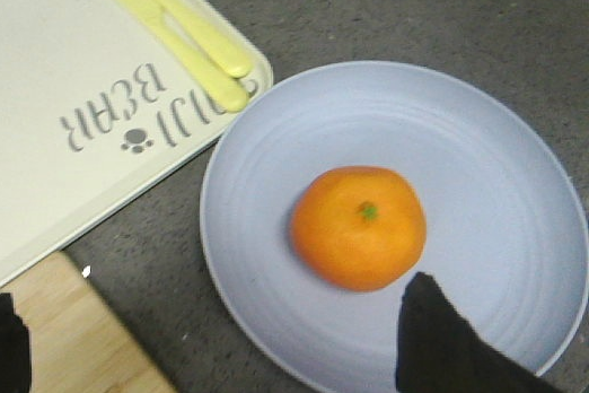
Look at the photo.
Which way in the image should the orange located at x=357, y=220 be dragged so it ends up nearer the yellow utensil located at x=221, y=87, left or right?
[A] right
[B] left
B
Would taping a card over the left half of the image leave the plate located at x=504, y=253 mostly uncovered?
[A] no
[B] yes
B
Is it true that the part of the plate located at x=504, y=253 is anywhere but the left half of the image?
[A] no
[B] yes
B
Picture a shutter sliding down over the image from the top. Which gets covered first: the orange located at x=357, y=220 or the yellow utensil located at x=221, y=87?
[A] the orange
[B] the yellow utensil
B
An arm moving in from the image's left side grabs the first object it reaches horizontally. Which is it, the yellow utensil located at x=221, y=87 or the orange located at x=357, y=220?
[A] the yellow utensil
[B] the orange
A
